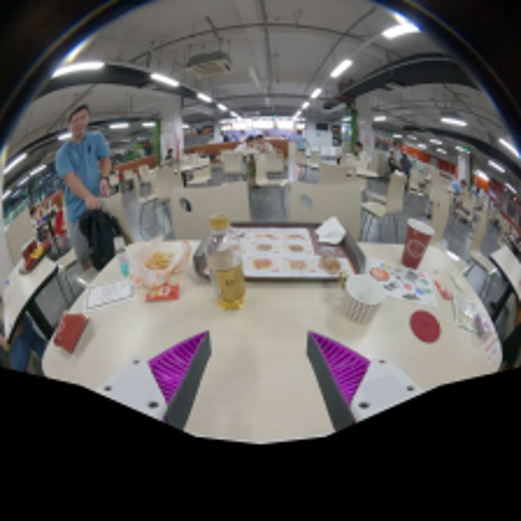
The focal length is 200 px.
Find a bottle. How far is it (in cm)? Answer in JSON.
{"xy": [224, 254], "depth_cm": 30.9}
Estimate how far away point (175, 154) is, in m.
5.951
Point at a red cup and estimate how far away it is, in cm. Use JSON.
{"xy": [419, 233], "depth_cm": 40.1}
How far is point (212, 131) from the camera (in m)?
6.592
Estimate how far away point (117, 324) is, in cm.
32.7
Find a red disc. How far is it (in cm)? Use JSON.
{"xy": [426, 326], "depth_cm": 29.2}
